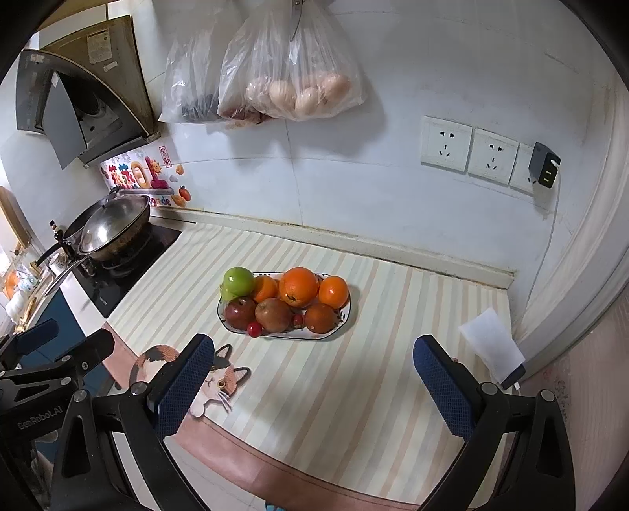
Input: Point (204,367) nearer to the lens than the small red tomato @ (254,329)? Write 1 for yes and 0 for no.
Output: 1
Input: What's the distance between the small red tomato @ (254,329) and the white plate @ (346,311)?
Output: The white plate @ (346,311) lies at a distance from the small red tomato @ (254,329) of about 172 millimeters.
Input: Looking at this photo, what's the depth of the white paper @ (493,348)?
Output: The scene depth at the white paper @ (493,348) is 357 millimeters.
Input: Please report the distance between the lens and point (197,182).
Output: The range from the camera to point (197,182) is 657 millimeters.
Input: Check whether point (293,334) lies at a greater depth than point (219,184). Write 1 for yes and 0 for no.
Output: 0
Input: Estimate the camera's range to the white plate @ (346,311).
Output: The white plate @ (346,311) is at a depth of 452 millimeters.
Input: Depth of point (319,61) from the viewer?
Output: The camera is separated from point (319,61) by 260 millimeters.
